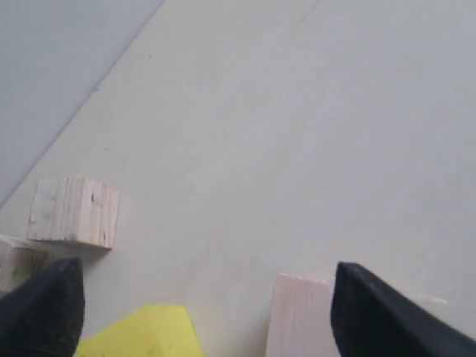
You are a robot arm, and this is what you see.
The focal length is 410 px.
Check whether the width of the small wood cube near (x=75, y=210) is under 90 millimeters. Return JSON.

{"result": true}

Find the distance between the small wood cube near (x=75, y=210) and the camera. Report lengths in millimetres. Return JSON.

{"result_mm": 318}

